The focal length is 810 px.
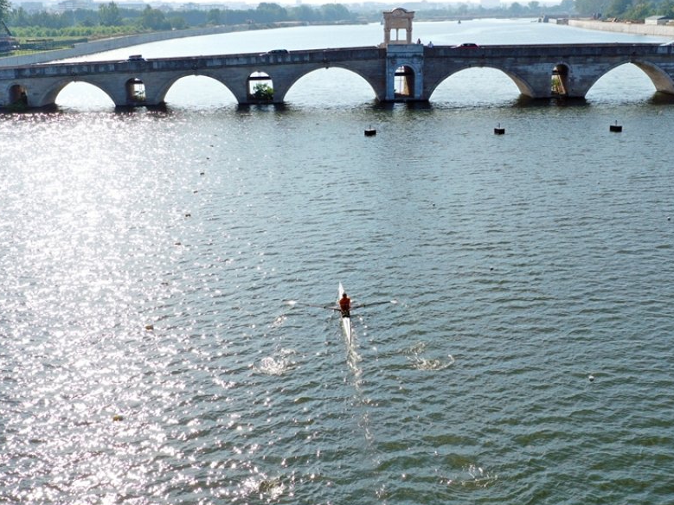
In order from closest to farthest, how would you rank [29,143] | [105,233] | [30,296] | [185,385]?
1. [185,385]
2. [30,296]
3. [105,233]
4. [29,143]

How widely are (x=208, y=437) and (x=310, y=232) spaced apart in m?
20.5

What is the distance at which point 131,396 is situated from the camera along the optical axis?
90.9ft

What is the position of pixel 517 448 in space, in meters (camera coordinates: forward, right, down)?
(24.12, 5.40, 5.85)

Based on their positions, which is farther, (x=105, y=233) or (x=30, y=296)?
(x=105, y=233)

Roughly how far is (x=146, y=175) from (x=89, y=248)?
18.1 m

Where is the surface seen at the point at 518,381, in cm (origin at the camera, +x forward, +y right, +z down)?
(2777, 625, 445)

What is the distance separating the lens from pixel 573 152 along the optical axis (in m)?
63.3

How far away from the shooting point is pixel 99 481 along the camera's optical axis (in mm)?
23269

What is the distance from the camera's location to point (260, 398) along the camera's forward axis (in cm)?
2725

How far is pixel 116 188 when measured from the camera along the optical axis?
5689 centimetres

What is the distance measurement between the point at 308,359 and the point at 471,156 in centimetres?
3671

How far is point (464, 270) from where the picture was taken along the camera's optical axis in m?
37.9

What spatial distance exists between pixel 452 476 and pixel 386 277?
50.7 ft

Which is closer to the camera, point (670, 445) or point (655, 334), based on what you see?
point (670, 445)

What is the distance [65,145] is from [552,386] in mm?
59256

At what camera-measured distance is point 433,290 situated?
1405 inches

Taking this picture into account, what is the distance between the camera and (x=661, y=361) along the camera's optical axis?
28.8 m

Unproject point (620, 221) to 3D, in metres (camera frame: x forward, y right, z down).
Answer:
(44.19, 15.53, -1.68)

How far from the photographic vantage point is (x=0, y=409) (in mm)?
27281

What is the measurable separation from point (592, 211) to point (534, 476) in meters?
26.6

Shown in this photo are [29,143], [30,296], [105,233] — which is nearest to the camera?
[30,296]
